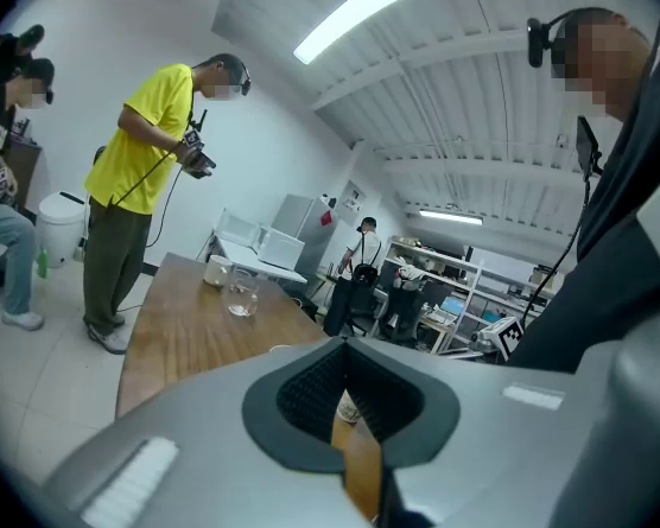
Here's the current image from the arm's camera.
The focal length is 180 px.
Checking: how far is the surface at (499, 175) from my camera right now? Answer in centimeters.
~147cm

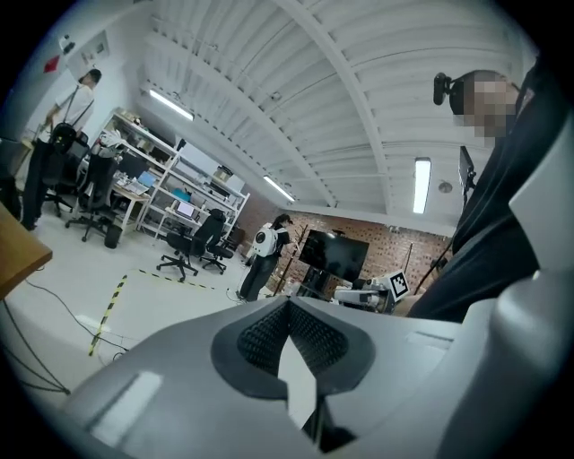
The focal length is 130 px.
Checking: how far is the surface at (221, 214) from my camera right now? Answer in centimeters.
~210cm

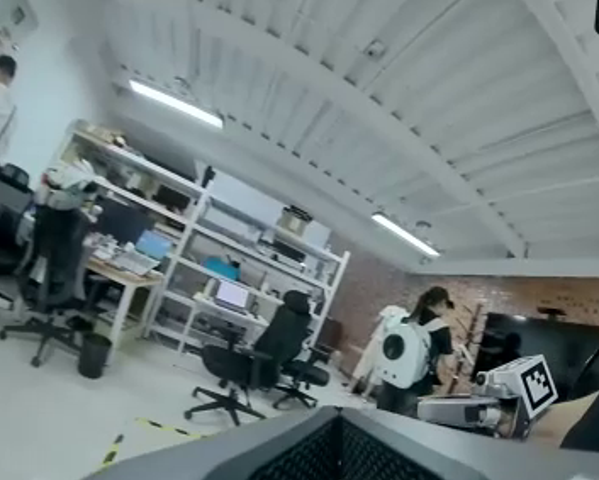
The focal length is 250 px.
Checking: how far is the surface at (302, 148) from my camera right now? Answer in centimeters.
~327cm

